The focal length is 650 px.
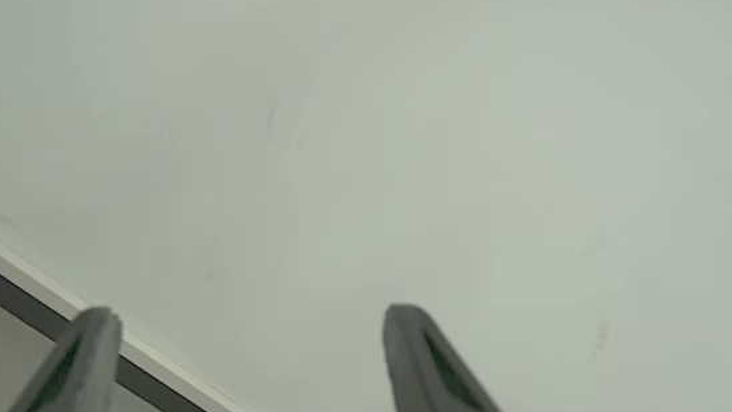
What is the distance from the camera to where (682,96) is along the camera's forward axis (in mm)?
621

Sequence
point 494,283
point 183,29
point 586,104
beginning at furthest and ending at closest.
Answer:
point 494,283
point 586,104
point 183,29

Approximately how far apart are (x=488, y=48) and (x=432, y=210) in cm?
15.6

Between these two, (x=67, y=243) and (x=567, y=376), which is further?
(x=567, y=376)

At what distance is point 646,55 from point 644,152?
0.090m

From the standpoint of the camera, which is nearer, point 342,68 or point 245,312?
point 342,68

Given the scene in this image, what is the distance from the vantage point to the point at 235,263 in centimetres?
66.2

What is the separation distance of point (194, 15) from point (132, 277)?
0.281 m

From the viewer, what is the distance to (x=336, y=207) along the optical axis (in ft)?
2.107

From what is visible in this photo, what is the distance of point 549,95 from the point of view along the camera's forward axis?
60.8 cm

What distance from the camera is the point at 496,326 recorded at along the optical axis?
72.9cm

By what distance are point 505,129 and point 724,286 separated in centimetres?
30.0

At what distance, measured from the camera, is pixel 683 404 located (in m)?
0.803

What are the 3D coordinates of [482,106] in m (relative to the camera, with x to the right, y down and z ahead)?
(0.098, -0.085, 0.608)

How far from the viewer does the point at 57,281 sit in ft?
2.134

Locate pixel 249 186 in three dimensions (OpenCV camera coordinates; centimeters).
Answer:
(-11.3, -1.9, 62.2)

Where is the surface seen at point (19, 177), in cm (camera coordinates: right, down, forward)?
(-33.8, -3.1, 59.2)

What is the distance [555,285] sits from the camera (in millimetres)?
708

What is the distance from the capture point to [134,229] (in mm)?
632

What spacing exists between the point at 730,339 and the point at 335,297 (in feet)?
1.392

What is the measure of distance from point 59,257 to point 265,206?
0.229 m

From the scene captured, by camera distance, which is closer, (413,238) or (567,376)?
(413,238)

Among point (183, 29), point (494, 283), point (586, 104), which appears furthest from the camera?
point (494, 283)
